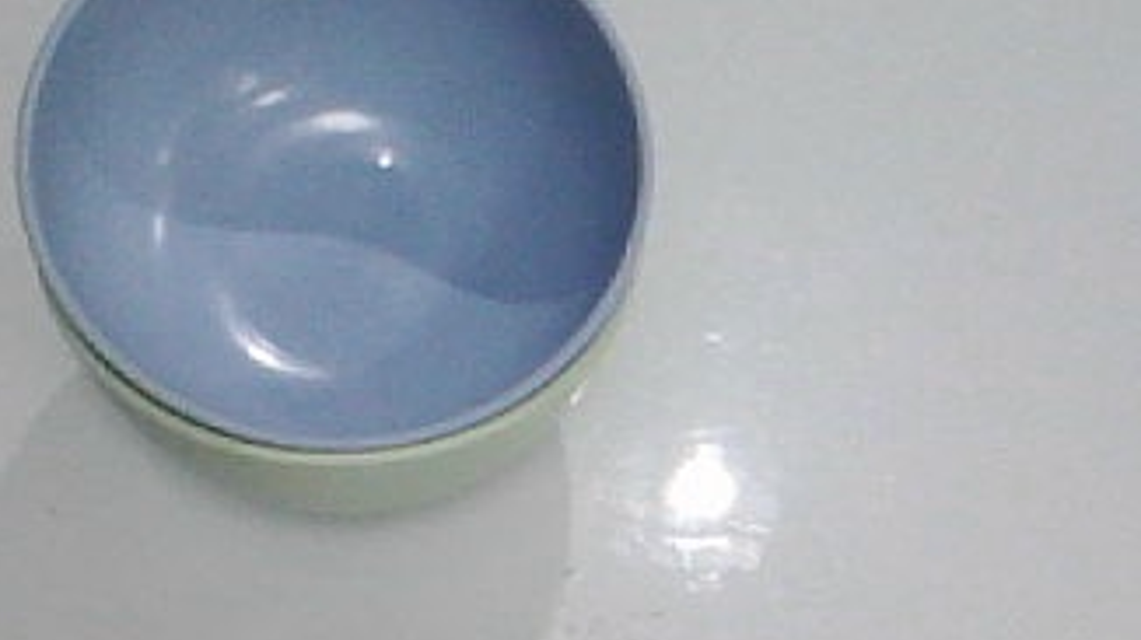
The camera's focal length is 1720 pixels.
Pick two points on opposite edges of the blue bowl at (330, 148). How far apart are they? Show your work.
Real span ≈ 13.4 cm
Opposite edges: (22, 167), (642, 167)
Span in pixels = 642 − 22 = 620 px
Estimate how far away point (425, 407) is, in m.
0.403
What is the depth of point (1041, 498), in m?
0.422
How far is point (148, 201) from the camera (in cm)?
40.7
